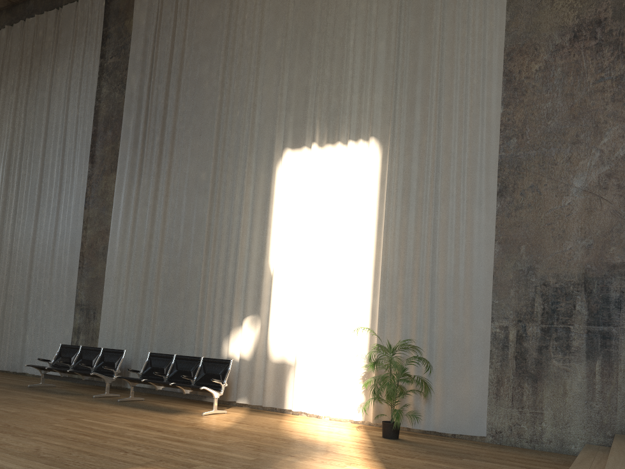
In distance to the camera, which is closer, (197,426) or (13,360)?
(197,426)

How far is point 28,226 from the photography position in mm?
13096

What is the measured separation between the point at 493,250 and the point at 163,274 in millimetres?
6127

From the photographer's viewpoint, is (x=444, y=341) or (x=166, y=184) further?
(x=166, y=184)

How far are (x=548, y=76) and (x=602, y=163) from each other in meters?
1.46

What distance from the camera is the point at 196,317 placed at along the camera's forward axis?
10.1 meters

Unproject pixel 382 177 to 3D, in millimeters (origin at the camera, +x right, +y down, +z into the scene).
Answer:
(1084, -859, 8822)

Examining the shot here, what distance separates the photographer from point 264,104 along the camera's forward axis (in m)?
10.2

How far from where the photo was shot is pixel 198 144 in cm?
1089

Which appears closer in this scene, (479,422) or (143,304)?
(479,422)

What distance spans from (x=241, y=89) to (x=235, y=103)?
0.90 ft

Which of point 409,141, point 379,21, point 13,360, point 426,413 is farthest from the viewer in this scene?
point 13,360

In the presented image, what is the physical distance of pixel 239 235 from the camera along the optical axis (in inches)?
389

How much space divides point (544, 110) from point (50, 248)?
33.7 ft

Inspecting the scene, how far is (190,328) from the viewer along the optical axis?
10.1 metres

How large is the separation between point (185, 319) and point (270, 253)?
6.98 ft

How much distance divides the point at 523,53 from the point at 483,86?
27.2 inches

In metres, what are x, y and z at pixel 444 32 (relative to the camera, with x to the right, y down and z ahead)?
(1.96, -2.97, 8.82)

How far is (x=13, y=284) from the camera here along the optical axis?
13011 millimetres

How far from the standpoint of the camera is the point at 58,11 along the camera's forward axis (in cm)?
1413

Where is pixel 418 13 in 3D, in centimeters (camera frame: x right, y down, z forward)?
(162, -334, 908)

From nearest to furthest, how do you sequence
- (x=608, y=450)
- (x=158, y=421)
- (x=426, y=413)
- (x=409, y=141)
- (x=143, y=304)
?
(x=608, y=450), (x=158, y=421), (x=426, y=413), (x=409, y=141), (x=143, y=304)

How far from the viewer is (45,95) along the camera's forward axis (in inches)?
540
